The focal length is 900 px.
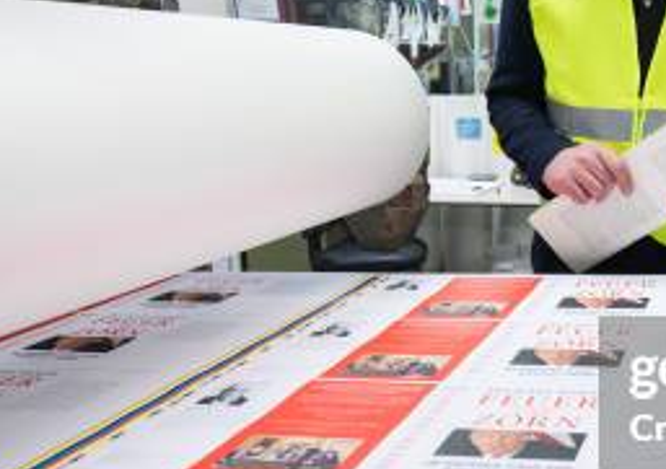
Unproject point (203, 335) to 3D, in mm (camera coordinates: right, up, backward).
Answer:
(-150, -120, -1113)

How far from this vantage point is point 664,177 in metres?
1.09

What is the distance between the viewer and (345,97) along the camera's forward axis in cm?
132

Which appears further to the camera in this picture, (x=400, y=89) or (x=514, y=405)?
(x=400, y=89)

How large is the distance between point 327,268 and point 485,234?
124 centimetres

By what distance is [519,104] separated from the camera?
1.40 meters

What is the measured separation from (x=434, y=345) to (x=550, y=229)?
0.33 meters

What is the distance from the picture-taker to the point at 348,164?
4.40 feet

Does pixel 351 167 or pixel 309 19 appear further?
pixel 309 19

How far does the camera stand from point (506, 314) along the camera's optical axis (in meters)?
1.08

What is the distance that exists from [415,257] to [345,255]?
0.19 m

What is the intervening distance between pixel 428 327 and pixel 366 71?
50 cm

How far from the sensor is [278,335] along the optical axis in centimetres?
109

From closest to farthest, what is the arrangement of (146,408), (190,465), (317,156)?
(190,465) < (146,408) < (317,156)

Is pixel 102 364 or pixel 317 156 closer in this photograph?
pixel 102 364

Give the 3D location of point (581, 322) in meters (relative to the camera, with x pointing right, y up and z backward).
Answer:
(0.29, -0.10, -1.02)

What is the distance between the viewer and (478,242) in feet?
11.3

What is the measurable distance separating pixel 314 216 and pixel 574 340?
49 centimetres

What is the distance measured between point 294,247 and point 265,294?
141 centimetres

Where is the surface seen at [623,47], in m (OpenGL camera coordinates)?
(0.42, 0.27, -1.26)

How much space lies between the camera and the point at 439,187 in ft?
9.97

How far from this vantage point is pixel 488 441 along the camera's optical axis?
2.38ft

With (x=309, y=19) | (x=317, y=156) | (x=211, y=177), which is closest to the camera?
(x=211, y=177)
